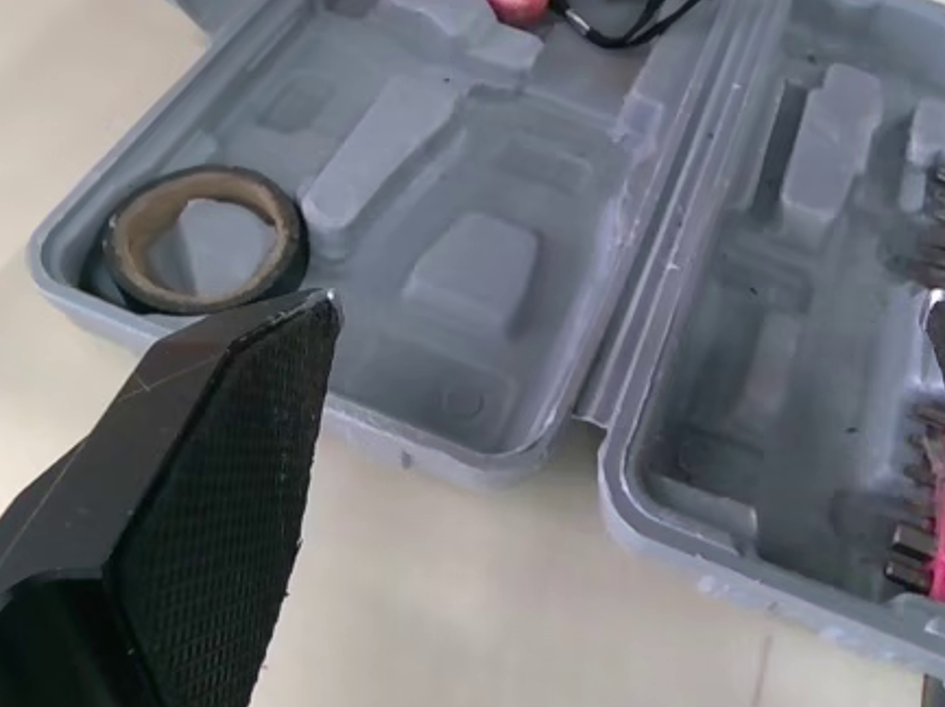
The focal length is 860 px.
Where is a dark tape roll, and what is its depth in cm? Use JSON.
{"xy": [149, 210], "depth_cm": 19.8}
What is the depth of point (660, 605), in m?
0.169
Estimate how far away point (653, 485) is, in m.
0.166
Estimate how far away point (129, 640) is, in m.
0.058
